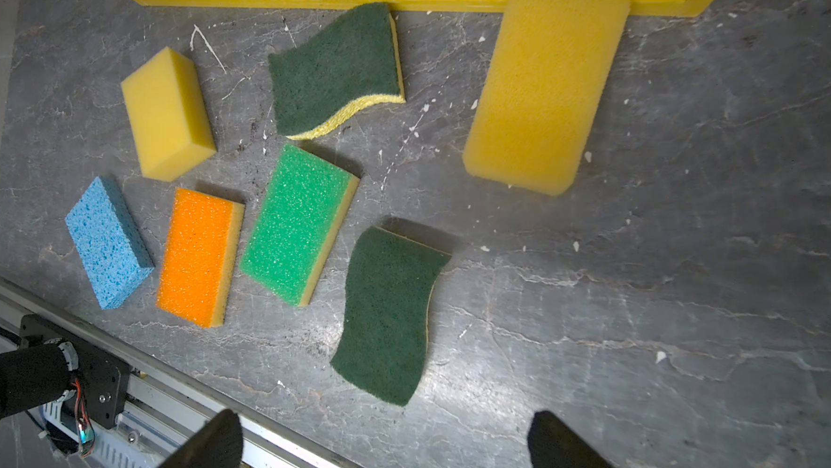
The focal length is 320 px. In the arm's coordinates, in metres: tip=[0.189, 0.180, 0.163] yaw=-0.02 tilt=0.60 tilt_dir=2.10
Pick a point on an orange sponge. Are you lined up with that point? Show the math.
Orange sponge: at (204, 230)
Spot straight below the gripper: (452, 321)
Gap right in the image ≈ -0.226 m
Gap up in the image ≈ 0.068 m
Image right, in the arm's axes = (cos(yaw), sin(yaw)) = (cos(-0.02), sin(-0.02)) = (1.000, -0.020)
Image up, in the arm's axes = (-sin(yaw), cos(yaw)) = (0.020, 1.000)
Move = gap right × image right + gap up × image up = -0.226 × (1.000, -0.020) + 0.068 × (0.020, 1.000) = (-0.225, 0.073) m
Target = tip + move = (0.189, 0.180) + (-0.225, 0.073) = (-0.036, 0.253) m
Distance to move = √((-0.225)² + 0.073²) = 0.237 m
Lined up (within 0.02 m)? 0.237 ≥ 0.02, so no
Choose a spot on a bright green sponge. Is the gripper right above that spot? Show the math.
Bright green sponge: at (310, 189)
Spot straight below the gripper: (452, 321)
Gap right in the image ≈ -0.111 m
Gap up in the image ≈ 0.097 m
Image right, in the arm's axes = (cos(yaw), sin(yaw)) = (cos(-0.02), sin(-0.02)) = (1.000, -0.020)
Image up, in the arm's axes = (-sin(yaw), cos(yaw)) = (0.020, 1.000)
Move = gap right × image right + gap up × image up = -0.111 × (1.000, -0.020) + 0.097 × (0.020, 1.000) = (-0.109, 0.099) m
Target = tip + move = (0.189, 0.180) + (-0.109, 0.099) = (0.080, 0.279) m
Distance to move = √((-0.109)² + 0.099²) = 0.147 m
Lined up (within 0.02 m)? 0.147 ≥ 0.02, so no
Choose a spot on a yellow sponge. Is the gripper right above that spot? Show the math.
Yellow sponge: at (561, 28)
Spot straight below the gripper: (452, 321)
Gap right in the image ≈ 0.072 m
Gap up in the image ≈ 0.177 m
Image right, in the arm's axes = (cos(yaw), sin(yaw)) = (cos(-0.02), sin(-0.02)) = (1.000, -0.020)
Image up, in the arm's axes = (-sin(yaw), cos(yaw)) = (0.020, 1.000)
Move = gap right × image right + gap up × image up = 0.072 × (1.000, -0.020) + 0.177 × (0.020, 1.000) = (0.076, 0.176) m
Target = tip + move = (0.189, 0.180) + (0.076, 0.176) = (0.265, 0.356) m
Distance to move = √(0.076² + 0.176²) = 0.192 m
Lined up (within 0.02 m)? 0.192 ≥ 0.02, so no
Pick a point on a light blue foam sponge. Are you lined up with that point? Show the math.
Light blue foam sponge: at (104, 232)
Spot straight below the gripper: (452, 321)
Gap right in the image ≈ -0.379 m
Gap up in the image ≈ 0.070 m
Image right, in the arm's axes = (cos(yaw), sin(yaw)) = (cos(-0.02), sin(-0.02)) = (1.000, -0.020)
Image up, in the arm's axes = (-sin(yaw), cos(yaw)) = (0.020, 1.000)
Move = gap right × image right + gap up × image up = -0.379 × (1.000, -0.020) + 0.070 × (0.020, 1.000) = (-0.378, 0.078) m
Target = tip + move = (0.189, 0.180) + (-0.378, 0.078) = (-0.189, 0.258) m
Distance to move = √((-0.378)² + 0.078²) = 0.386 m
Lined up (within 0.02 m)? 0.386 ≥ 0.02, so no
